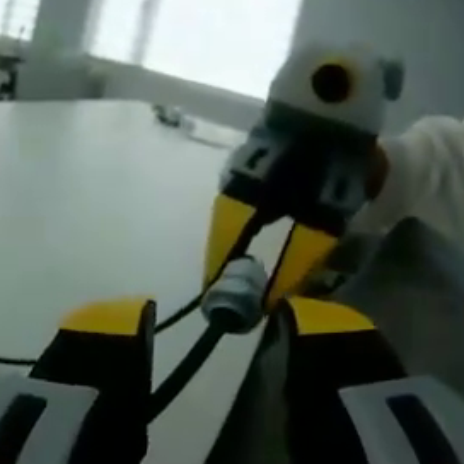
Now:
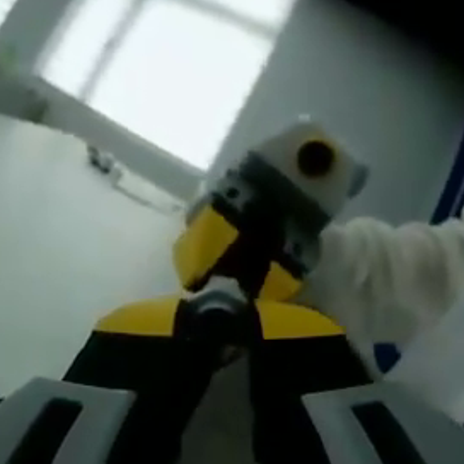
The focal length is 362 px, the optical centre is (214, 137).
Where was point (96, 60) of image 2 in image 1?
[139, 23]
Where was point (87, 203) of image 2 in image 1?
[162, 161]
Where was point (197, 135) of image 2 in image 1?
[257, 69]
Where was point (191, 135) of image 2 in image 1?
[252, 70]
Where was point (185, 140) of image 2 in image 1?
[247, 77]
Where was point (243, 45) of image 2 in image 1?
out of view
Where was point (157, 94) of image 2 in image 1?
[208, 40]
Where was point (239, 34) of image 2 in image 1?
out of view
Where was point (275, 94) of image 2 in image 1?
[324, 12]
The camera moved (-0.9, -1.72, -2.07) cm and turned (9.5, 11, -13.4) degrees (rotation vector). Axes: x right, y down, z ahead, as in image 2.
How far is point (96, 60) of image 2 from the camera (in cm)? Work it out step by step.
Same point in image 1: (139, 23)
Lens distortion: too large to triangulate
Estimated depth ~ 264.7 cm
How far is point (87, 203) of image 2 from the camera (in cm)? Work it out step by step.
Same point in image 1: (162, 161)
Lens distortion: too large to triangulate
Estimated depth ~ 104.0 cm
